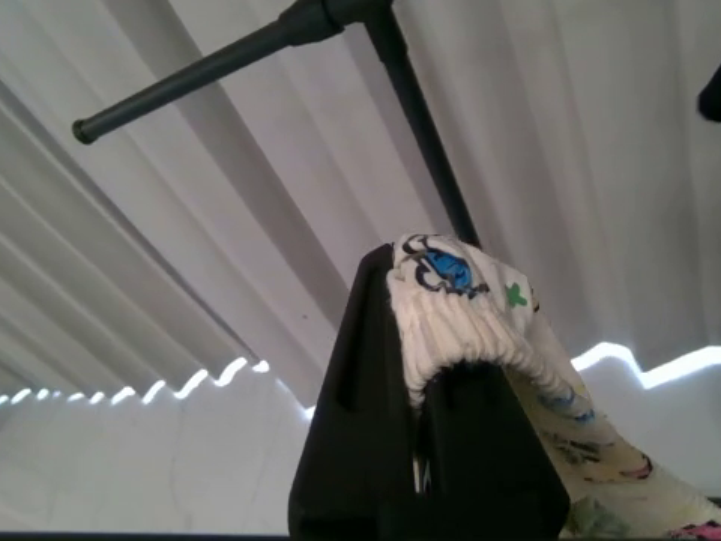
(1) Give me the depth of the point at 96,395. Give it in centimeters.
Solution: 200.8 centimeters.
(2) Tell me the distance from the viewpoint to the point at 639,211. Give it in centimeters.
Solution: 96.9 centimeters.
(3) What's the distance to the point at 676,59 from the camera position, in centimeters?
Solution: 76.9 centimeters.
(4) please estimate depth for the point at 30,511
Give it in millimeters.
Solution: 1765 millimeters.
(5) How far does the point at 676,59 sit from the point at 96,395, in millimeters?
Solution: 2186 millimeters.
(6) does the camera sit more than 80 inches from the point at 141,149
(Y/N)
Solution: N.
